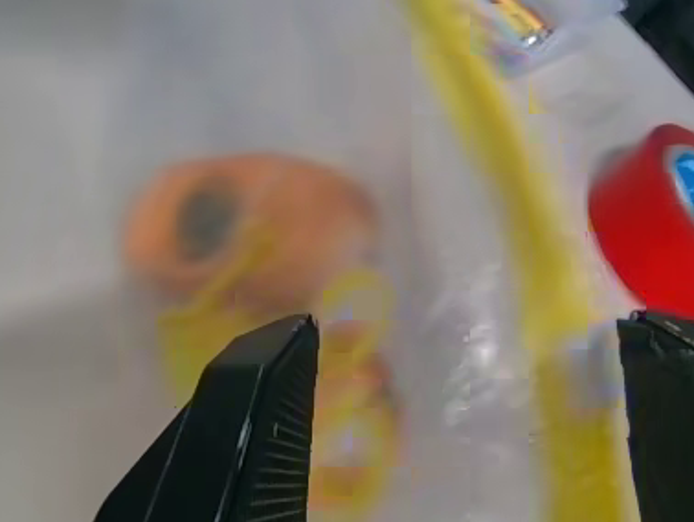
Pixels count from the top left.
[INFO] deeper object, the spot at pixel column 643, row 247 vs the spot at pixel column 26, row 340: spot at pixel column 643, row 247
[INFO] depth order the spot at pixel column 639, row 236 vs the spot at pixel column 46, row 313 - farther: spot at pixel column 639, row 236
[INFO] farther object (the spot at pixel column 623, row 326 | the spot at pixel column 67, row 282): spot at pixel column 67, row 282
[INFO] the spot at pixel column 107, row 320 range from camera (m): 0.202
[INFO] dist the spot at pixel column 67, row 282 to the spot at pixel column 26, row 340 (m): 0.021
